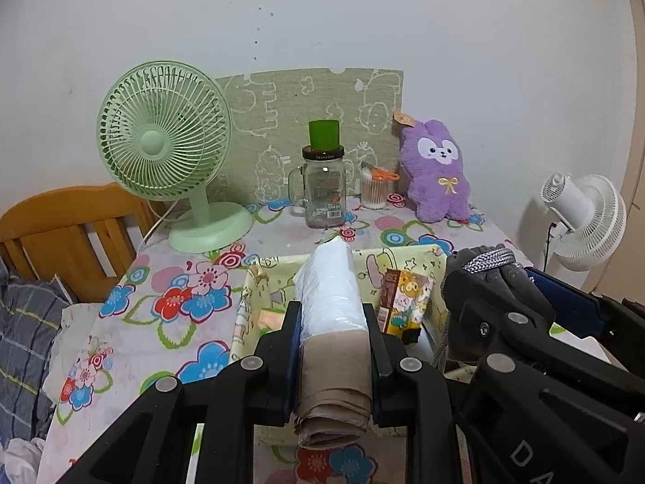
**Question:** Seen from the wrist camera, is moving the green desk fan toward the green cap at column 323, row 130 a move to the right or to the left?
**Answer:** right

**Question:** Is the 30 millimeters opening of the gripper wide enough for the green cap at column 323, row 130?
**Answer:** no

